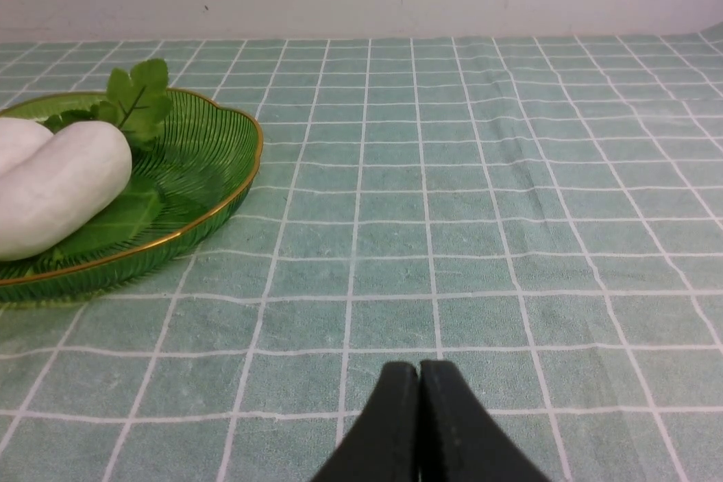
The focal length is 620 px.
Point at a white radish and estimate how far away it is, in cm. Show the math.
Position in the image: (46, 198)
Edge pixels: (22, 162), (75, 231)
Apparent size = sqrt((75 - 22)^2 + (231 - 162)^2) = 87 px
Real size: about 5.0 cm
Depth = focal length * real size / apparent size = 620 * 5.0 / 87 = 35.6 cm
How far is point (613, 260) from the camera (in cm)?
37.5
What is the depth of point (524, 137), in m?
0.510
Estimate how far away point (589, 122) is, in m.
0.531
